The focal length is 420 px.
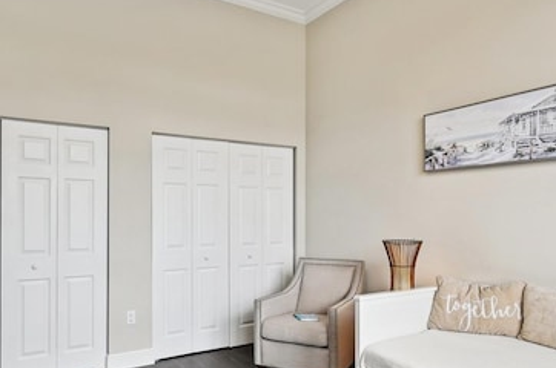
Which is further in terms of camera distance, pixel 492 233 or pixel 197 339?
pixel 197 339

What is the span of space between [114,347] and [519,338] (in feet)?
9.45

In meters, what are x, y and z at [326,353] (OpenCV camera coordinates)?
(0.33, 1.19, 2.86)

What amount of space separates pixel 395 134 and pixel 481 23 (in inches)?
37.2

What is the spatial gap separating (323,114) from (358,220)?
1.18 meters

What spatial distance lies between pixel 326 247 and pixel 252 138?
4.22 feet

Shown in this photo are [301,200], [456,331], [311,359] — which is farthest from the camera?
[301,200]

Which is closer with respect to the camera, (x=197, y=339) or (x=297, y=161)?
(x=197, y=339)

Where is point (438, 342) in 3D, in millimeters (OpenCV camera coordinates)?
(872, 871, 2251)

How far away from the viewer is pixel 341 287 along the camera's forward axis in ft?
11.6

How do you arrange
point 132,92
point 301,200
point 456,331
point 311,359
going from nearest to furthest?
point 456,331, point 311,359, point 132,92, point 301,200

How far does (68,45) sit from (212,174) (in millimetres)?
1534

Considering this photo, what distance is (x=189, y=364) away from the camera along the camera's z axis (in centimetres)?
346

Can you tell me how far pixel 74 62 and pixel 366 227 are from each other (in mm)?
2723

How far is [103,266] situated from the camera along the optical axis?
335 centimetres

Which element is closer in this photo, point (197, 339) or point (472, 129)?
point (472, 129)

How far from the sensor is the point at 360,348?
227 centimetres

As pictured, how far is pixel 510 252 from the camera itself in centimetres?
261

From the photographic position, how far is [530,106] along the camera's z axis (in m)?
2.57

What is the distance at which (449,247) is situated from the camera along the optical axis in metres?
2.96

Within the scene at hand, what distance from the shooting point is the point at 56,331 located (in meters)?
3.13

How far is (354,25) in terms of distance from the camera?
398 centimetres

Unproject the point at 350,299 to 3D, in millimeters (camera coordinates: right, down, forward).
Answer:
(539, 870, 3086)
